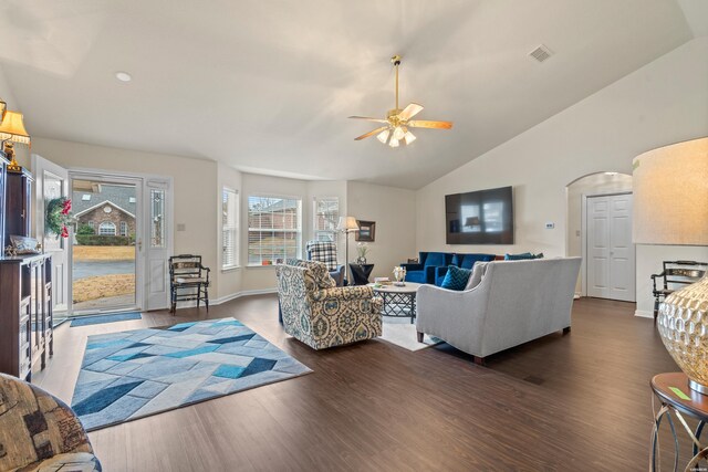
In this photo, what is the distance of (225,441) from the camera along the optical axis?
194 cm

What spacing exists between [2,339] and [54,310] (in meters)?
2.94

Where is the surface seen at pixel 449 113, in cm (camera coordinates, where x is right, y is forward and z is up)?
(155, 534, 199)

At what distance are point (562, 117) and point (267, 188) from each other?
5.79m

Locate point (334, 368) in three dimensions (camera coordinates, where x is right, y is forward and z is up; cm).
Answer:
(-18, 300, -121)

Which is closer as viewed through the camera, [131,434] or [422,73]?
[131,434]

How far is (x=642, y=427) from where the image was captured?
2.07m

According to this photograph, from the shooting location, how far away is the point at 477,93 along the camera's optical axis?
4.96 metres

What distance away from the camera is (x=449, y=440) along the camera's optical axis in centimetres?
195

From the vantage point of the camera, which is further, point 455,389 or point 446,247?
point 446,247

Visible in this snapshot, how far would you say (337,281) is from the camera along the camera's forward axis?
5406mm

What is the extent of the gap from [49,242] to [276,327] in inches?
121

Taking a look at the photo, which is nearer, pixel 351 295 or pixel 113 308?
pixel 351 295

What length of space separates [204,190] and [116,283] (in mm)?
3545

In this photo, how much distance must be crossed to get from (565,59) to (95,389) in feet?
21.0

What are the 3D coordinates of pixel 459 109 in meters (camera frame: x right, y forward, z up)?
(1.70, 5.31, 2.03)

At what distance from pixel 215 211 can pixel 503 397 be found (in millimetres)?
5199

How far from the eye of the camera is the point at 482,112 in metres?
5.50

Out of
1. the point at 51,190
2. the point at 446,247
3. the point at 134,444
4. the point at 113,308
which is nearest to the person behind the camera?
the point at 134,444

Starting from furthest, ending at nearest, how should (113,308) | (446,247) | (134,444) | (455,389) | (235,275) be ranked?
(446,247)
(235,275)
(113,308)
(455,389)
(134,444)

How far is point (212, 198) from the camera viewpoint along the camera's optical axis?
5820mm

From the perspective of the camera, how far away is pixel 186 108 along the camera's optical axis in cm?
428

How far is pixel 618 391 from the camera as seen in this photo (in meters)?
2.56
